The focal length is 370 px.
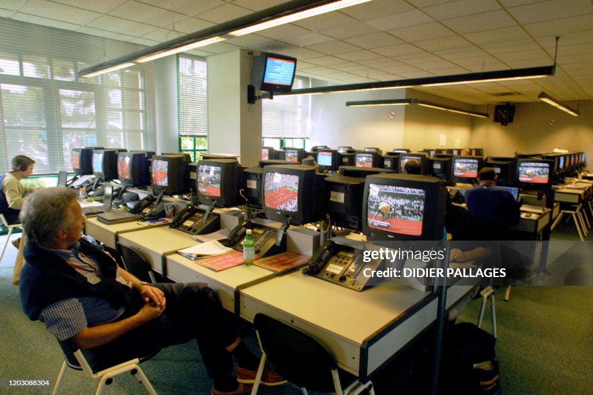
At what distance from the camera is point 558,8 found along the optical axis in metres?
3.94

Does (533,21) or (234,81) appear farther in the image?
(234,81)

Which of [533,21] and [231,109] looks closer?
[533,21]

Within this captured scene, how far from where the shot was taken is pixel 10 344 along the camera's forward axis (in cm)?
275

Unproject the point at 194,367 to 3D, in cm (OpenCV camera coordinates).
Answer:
(-70, 116, 250)

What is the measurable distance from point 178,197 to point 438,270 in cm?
297

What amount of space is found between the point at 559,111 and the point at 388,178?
14.0 metres

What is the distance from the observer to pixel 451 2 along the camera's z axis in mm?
3844

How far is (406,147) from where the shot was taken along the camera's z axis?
10.4 m

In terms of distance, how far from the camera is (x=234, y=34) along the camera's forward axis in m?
3.64

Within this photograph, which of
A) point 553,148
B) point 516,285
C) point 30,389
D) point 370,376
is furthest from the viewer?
point 553,148

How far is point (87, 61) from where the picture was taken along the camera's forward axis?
6074 mm

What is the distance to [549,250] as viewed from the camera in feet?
15.7

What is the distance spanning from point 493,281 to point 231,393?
229cm

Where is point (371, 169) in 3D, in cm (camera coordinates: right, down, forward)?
(48, -18, 235)

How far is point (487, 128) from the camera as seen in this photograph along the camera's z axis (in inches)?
561

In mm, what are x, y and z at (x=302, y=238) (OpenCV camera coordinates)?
(38, 283, 2516)

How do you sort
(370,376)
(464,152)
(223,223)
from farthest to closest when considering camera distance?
(464,152)
(223,223)
(370,376)

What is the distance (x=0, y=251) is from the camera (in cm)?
489

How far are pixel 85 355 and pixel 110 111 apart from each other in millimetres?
5666

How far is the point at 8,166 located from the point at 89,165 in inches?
55.0

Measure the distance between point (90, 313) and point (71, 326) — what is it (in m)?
0.16

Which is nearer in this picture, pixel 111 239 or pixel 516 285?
pixel 111 239
